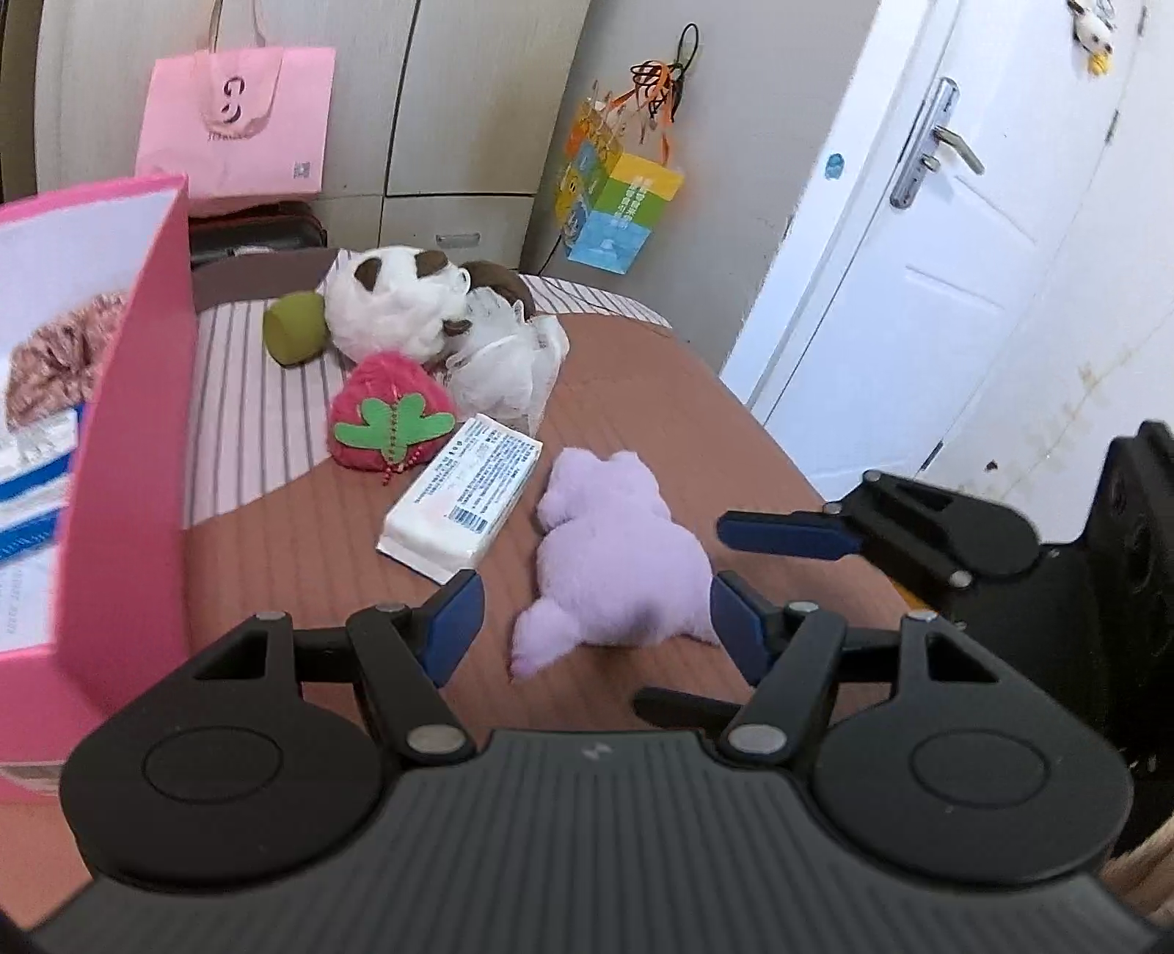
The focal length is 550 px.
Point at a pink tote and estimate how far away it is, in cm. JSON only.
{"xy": [238, 120], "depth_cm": 57.8}
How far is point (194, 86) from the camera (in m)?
0.513
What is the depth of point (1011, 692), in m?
0.057
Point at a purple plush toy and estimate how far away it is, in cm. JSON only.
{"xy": [621, 574], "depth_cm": 21.0}
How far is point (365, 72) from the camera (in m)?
0.724
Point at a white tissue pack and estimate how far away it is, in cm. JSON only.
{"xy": [450, 514], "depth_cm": 22.3}
